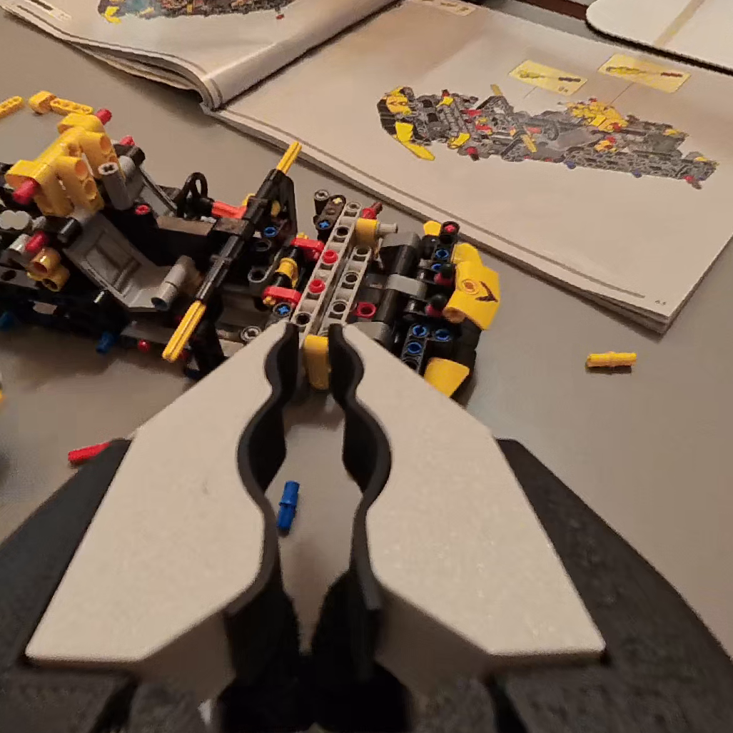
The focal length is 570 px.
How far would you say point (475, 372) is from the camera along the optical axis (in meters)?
0.221

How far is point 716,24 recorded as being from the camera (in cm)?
37.3

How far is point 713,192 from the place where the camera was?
0.921 ft

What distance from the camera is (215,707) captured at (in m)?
0.150

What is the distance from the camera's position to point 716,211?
0.272m

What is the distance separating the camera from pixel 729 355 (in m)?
0.226

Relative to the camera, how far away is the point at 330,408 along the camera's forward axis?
0.692ft

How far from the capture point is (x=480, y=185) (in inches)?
11.26

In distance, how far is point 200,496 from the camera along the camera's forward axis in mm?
82

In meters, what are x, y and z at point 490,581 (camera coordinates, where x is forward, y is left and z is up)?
(0.072, -0.015, -0.027)

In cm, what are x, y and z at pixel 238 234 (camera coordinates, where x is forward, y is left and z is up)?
(20.9, 4.9, 4.8)

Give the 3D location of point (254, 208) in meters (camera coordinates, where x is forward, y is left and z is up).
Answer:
(0.218, 0.044, 0.060)
